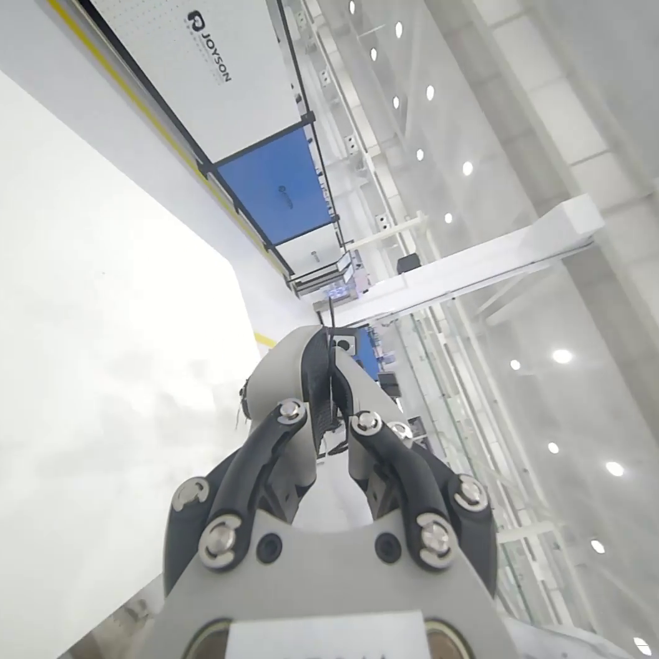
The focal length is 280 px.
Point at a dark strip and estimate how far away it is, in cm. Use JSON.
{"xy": [309, 117], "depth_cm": 206.1}
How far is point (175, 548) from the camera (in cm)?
6.3
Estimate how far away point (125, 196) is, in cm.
44.2
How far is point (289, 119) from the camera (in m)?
2.029
